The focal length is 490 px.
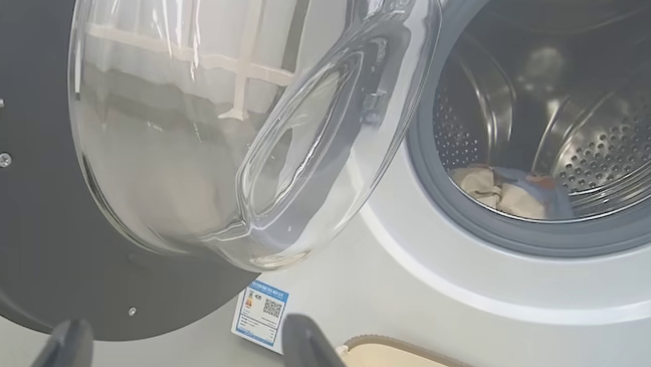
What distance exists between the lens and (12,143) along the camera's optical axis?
0.20 metres

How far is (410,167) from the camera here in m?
0.60

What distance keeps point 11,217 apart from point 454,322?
541 mm

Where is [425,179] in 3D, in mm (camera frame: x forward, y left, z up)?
(602, -110, 2)

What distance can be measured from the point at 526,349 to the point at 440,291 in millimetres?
117

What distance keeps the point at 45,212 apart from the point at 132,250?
0.238ft

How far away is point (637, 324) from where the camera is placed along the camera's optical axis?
22.89 inches

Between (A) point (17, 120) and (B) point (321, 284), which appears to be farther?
(B) point (321, 284)

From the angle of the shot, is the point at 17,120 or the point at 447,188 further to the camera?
the point at 447,188

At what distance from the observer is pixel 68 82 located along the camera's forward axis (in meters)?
0.22

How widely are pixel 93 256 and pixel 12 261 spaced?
0.170 ft

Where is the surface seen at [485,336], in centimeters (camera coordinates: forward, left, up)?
(62.8, -18.8, -18.4)

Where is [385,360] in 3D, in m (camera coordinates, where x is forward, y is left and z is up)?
(0.642, -0.077, -0.227)

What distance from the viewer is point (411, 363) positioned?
64.3 centimetres

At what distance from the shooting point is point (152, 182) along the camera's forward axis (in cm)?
26.6

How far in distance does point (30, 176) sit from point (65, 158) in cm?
2.0

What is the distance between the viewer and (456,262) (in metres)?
0.62

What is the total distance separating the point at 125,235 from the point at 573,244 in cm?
49.5

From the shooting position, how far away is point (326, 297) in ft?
2.17

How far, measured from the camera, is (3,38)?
0.616ft
